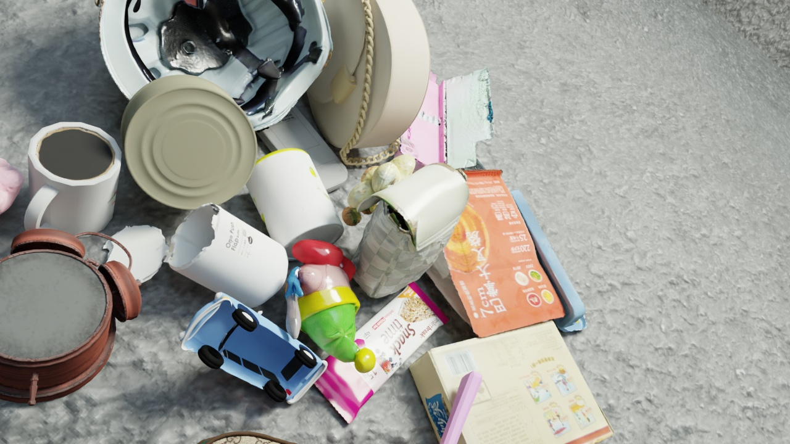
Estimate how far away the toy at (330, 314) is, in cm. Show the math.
Opposite edges: (330, 243), (361, 372)
Actual size ≈ 13.8 cm
Size in pixels = √((361 − 330)² + (372 − 243)²) = 133 px
Focal length ≈ 570 px
Distance = focal length × actual size ÷ size in pixels = 570 × 13.8 ÷ 133 = 59.1 cm
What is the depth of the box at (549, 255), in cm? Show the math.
Opposite edges: (519, 190), (567, 332)
Actual size ≈ 21.7 cm
Size in pixels = √((567 − 519)² + (332 − 190)²) = 150 px
Distance = focal length × actual size ÷ size in pixels = 570 × 21.7 ÷ 150 = 82.5 cm
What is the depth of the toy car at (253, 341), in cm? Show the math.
Opposite edges: (196, 313), (310, 388)
Actual size ≈ 12.7 cm
Size in pixels = √((310 − 196)² + (388 − 313)²) = 136 px
Distance = focal length × actual size ÷ size in pixels = 570 × 12.7 ÷ 136 = 53.2 cm
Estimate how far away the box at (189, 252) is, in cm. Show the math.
Opposite edges: (114, 234), (287, 274)
Actual size ≈ 18.0 cm
Size in pixels = √((287 − 114)² + (274 − 234)²) = 178 px
Distance = focal length × actual size ÷ size in pixels = 570 × 18.0 ÷ 178 = 57.6 cm
